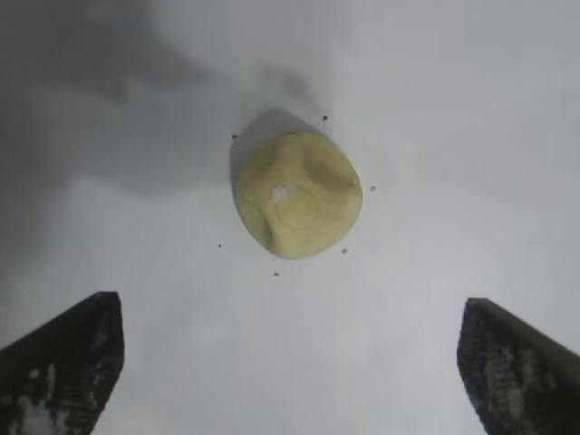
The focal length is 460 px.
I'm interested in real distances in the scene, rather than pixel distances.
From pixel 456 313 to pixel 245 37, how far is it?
0.181m

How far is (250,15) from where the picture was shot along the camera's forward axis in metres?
0.242

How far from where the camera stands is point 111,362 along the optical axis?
0.373 ft

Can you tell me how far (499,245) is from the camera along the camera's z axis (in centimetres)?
24.1

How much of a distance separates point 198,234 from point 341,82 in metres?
0.109

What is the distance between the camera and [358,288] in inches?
9.63

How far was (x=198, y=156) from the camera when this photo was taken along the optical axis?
0.245 metres

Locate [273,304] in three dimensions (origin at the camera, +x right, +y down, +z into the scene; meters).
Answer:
(-0.010, 0.051, 0.246)

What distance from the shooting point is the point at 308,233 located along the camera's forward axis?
0.217 metres

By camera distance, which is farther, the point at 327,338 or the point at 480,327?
the point at 327,338

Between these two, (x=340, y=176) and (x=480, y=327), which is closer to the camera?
(x=480, y=327)

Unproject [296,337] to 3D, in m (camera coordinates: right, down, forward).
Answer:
(0.002, 0.069, 0.247)

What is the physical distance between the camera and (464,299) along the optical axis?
243 mm

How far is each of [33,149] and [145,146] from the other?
2.34 inches

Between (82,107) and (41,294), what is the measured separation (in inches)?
4.02

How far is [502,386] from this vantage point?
0.102m

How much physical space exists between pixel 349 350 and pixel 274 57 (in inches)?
6.24

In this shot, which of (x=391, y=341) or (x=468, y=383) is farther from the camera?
(x=391, y=341)

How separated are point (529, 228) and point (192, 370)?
191 millimetres

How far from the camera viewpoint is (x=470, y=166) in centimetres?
24.0

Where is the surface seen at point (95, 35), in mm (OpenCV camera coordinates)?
(-103, -89, 244)
